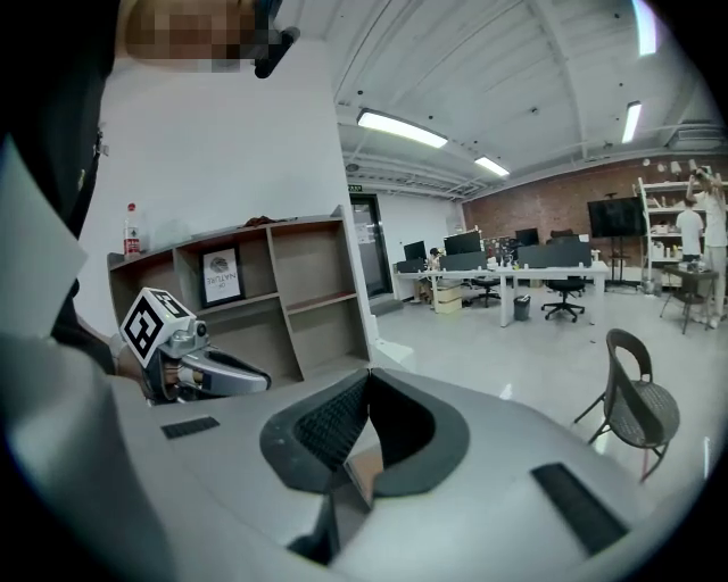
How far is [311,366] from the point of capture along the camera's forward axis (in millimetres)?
676

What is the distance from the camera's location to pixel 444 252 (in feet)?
9.79

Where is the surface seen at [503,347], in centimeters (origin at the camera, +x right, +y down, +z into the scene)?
(154.4, 67.6, 158.8)

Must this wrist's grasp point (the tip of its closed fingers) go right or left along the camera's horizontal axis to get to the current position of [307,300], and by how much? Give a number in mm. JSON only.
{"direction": "left", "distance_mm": 225}

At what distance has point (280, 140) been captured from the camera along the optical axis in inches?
22.49

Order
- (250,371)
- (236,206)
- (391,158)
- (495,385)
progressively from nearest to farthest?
1. (250,371)
2. (236,206)
3. (495,385)
4. (391,158)

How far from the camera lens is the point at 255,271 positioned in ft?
1.86

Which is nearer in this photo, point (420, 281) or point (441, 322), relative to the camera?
point (441, 322)

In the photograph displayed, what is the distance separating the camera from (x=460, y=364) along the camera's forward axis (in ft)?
5.07

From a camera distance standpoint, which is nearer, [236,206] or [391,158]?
[236,206]

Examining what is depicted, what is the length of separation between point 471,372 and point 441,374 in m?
0.28

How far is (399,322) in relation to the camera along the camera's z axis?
3.08 m

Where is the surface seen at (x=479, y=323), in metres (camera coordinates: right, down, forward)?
(1.706, 0.543, 2.307)

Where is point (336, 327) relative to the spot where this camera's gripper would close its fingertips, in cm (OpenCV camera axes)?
(-12.5, 12.1, 61.6)

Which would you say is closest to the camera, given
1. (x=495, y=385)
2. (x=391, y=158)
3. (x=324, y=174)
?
(x=324, y=174)

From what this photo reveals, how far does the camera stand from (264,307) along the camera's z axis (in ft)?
1.95

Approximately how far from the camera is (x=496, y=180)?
3.62m

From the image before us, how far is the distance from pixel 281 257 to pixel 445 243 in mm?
2726

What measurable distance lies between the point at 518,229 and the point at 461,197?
77.37 inches

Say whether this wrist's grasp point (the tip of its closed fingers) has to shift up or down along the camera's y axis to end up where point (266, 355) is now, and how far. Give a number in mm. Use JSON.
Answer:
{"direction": "down", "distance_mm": 215}

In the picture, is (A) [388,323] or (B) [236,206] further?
(A) [388,323]

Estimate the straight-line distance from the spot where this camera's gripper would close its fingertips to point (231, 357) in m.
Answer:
0.21

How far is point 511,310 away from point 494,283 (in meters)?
0.72

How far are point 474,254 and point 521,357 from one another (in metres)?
1.49

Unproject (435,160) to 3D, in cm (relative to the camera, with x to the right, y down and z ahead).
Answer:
(138.0, -256.8, 287.9)

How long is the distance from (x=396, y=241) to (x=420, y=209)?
1.27 meters

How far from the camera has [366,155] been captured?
245.6cm
